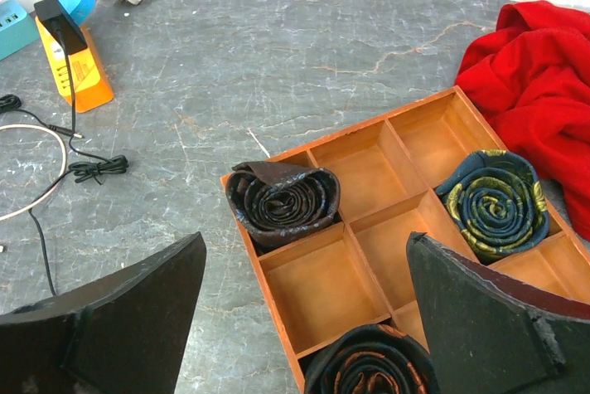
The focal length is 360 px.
Input: Splitting the image down the middle, would the left piece hold more or less of the orange socket strip at 92,86 than the right piece?
Output: more
Input: Reading the photo row by row from the top, which of the black plug at 58,22 or the orange socket strip at 92,86 would you reach first?
Output: the black plug
Input: Is nudging the black plug at 58,22 to the left in the camera frame the way to close the gap between it and the gripper?
Output: no
